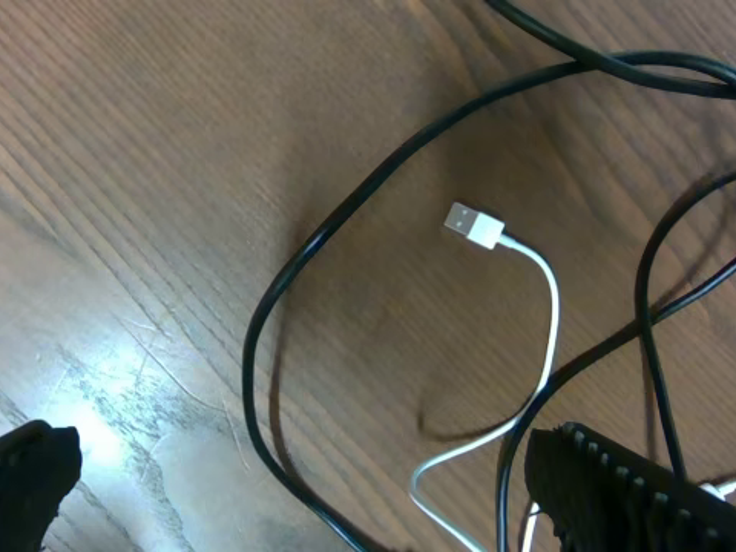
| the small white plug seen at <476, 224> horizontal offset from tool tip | right: 0.079 m |
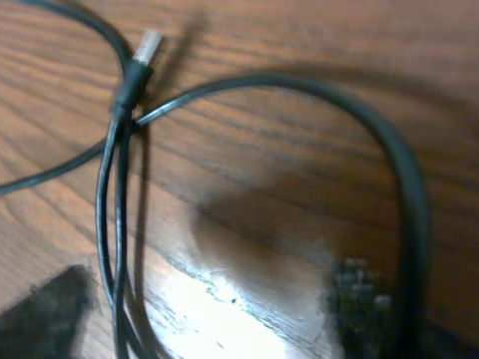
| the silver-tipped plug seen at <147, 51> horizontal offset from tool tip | left: 0.023 m |
